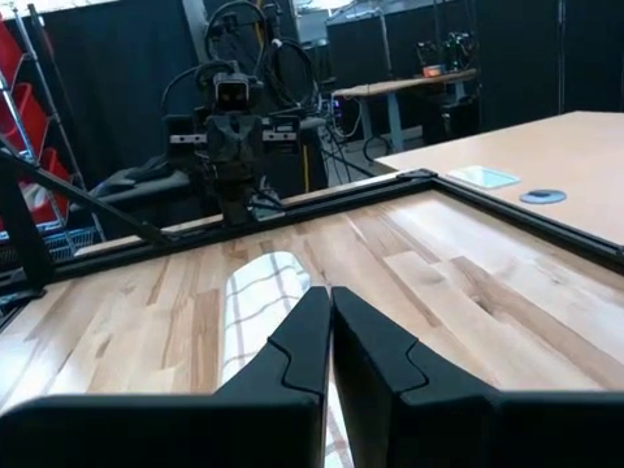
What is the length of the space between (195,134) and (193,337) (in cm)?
28.2

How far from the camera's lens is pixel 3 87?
7.120ft

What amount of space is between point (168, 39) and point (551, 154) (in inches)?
87.99

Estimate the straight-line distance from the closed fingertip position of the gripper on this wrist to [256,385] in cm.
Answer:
5.2

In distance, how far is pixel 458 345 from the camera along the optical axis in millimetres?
363

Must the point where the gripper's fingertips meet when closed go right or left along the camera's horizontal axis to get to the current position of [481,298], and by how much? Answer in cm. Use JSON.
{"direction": "right", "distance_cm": 16.1}

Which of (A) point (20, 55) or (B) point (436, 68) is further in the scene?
(B) point (436, 68)

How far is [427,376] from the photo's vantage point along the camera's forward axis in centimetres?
6.3

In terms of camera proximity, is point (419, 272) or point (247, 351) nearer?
point (247, 351)

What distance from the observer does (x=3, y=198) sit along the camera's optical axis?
676mm

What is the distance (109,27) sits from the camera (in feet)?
8.036

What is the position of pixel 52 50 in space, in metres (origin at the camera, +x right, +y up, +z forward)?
(-1.576, 1.119, 2.462)

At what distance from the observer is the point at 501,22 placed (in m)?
3.086

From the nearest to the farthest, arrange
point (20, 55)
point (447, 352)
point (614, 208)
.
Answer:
point (447, 352) < point (614, 208) < point (20, 55)

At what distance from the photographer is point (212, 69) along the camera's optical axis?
59.9 centimetres

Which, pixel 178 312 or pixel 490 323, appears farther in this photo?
pixel 178 312

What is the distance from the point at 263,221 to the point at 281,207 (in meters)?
0.058

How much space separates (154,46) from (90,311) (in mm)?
2369

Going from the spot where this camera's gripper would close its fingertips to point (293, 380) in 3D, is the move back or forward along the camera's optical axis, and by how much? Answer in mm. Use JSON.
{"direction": "back", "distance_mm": 49}

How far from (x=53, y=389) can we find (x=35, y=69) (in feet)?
9.081

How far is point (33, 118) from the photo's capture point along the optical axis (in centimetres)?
239.5

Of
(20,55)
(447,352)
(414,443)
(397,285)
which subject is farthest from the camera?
(20,55)

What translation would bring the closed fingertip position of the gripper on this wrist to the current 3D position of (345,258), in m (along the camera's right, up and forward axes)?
(0.040, -0.014, 0.472)

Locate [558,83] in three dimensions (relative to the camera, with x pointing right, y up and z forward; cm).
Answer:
(166.8, 101.9, 291.6)

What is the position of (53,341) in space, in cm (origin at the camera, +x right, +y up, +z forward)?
(-31.8, -13.2, 49.9)

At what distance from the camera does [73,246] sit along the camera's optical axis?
2.637 metres

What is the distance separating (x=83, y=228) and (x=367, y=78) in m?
3.212
